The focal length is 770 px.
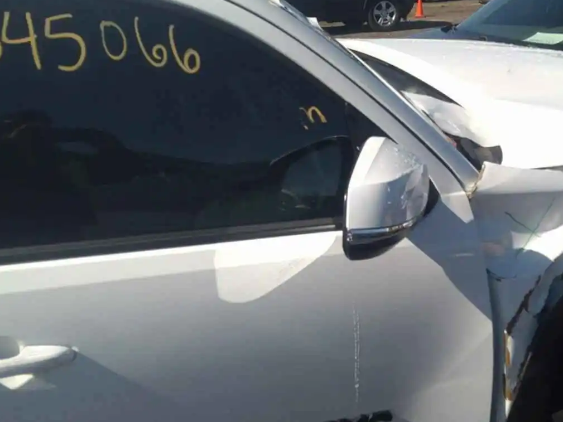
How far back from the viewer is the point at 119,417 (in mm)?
1686

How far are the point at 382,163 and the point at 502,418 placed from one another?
797 millimetres

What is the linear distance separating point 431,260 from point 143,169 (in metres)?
0.69

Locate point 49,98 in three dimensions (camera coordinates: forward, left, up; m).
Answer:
(1.70, 0.48, 0.24)

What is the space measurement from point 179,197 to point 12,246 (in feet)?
1.17

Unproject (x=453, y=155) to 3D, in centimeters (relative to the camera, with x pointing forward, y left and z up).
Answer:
(194, -44, 14)

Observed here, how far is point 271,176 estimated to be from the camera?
1822mm

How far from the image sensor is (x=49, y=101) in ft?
5.59

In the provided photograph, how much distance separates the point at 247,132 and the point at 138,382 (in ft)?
1.99

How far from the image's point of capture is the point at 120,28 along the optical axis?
5.67 ft

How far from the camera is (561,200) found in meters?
2.02

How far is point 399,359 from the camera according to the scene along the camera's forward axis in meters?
1.83

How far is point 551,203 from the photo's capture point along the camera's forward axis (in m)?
2.00

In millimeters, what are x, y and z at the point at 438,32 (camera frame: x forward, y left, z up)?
(5862, -1208, 1377)

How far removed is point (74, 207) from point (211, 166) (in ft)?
1.01

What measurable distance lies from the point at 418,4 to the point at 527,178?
16998 mm

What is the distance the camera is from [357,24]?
16.0m

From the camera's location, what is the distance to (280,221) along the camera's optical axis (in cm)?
180
